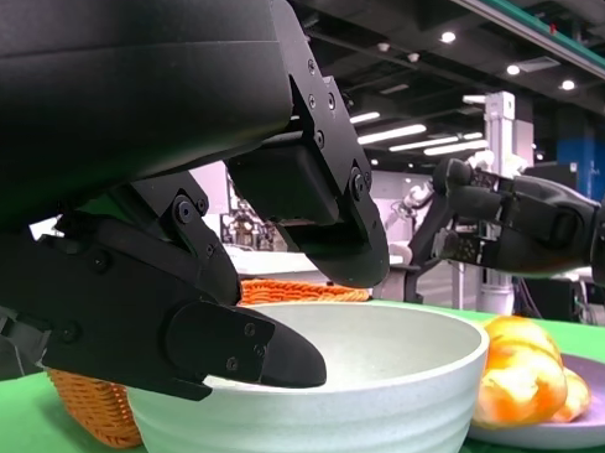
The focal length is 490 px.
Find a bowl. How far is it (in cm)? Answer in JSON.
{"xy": [318, 432], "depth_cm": 17.6}
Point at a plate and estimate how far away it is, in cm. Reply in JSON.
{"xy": [603, 409], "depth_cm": 37.0}
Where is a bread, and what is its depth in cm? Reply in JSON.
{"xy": [523, 376], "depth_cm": 29.8}
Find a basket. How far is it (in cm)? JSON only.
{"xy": [98, 409], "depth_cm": 33.1}
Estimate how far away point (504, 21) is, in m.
4.988
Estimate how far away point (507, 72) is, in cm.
625.6
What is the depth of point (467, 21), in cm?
515.1
